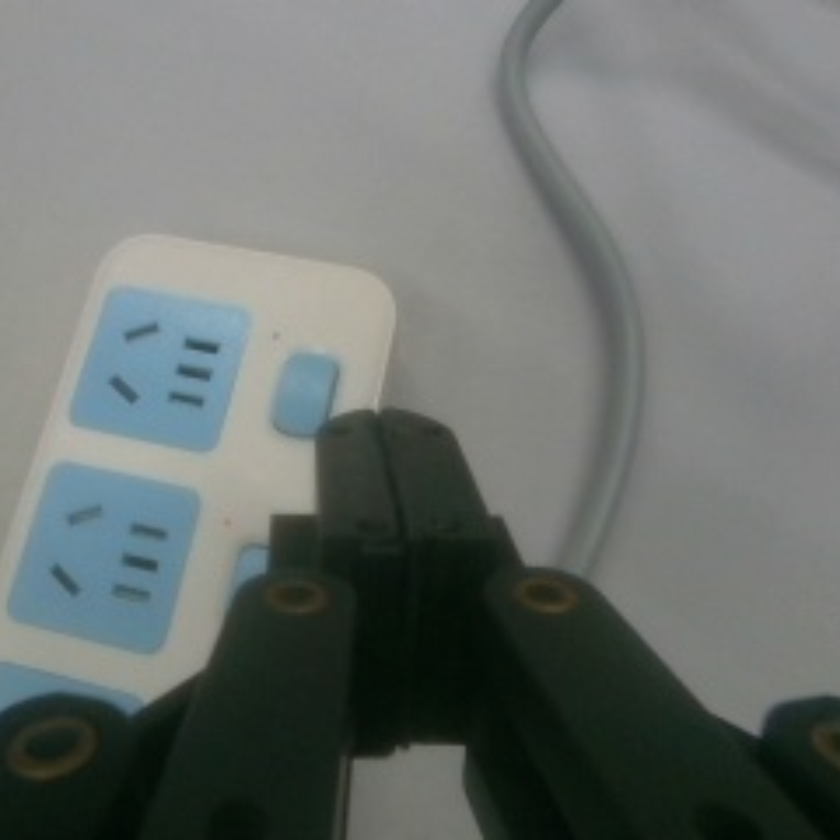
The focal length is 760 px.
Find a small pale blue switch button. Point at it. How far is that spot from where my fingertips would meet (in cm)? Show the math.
Where the fingertips would meet: pixel (370, 464), depth ≈ 11.2 cm
Small pale blue switch button: pixel (306, 390), depth ≈ 16.3 cm
Forward = object depth − fingertip depth = 16.3 − 11.2 = 5.1 cm
Right of the fingertips ≈ -1.0 cm
Down from the fingertips ≈ -1.3 cm
Distance = √(forward² + right² + down²) = √(5.1² + (-1.0)² + (-1.3)²) = 5.4 cm
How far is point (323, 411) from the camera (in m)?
0.162
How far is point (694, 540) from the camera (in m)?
0.177
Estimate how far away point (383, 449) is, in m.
0.105
